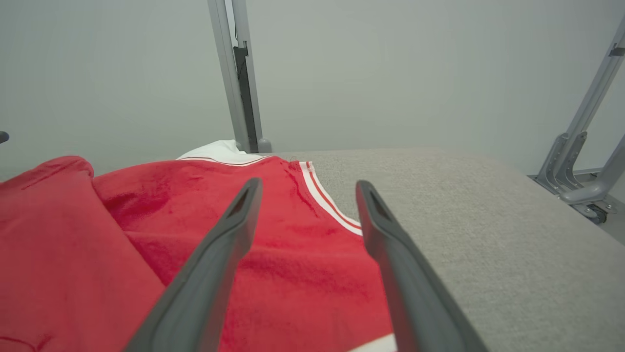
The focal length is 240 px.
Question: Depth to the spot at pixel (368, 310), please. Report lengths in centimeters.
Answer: Maybe 15.6 centimeters.

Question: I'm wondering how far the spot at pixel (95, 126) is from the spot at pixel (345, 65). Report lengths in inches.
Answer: Best guess: 27.2 inches.

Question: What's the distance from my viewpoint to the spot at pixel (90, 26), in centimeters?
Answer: About 51.3 centimeters.

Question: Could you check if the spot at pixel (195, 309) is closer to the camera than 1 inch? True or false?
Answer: false

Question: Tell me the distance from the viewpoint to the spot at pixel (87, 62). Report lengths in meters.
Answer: 0.550 meters or so.

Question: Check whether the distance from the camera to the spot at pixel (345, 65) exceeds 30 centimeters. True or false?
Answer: true

